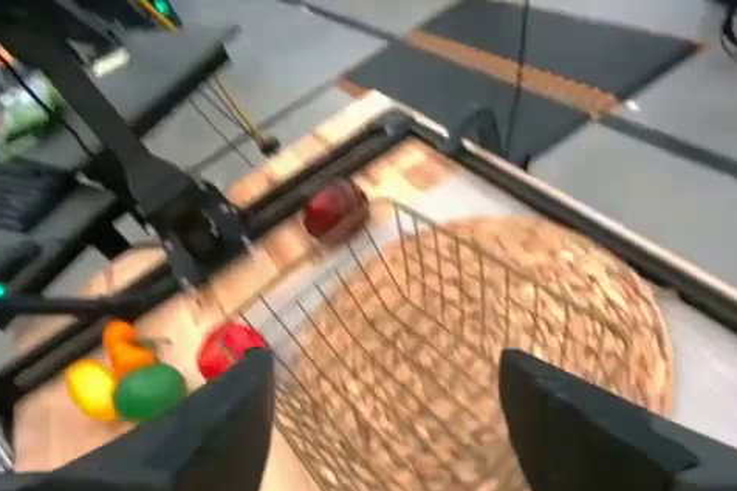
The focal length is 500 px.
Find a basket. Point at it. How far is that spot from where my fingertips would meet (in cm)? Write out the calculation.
Where the fingertips would meet: pixel (393, 369), depth: about 10.9 cm
Basket: pixel (389, 326), depth: about 56.4 cm
Forward = object depth - fingertip depth = 56.4 - 10.9 = 45.5 cm
Right of the fingertips: about 3.9 cm
Down from the fingertips: about 2.9 cm
Straight-line distance = sqrt(forward^2 + right^2 + down^2) = sqrt(45.5^2 + 3.9^2 + 2.9^2) = 45.8 cm
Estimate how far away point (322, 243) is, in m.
0.688
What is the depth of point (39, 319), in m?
0.833
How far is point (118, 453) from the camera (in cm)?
6.2
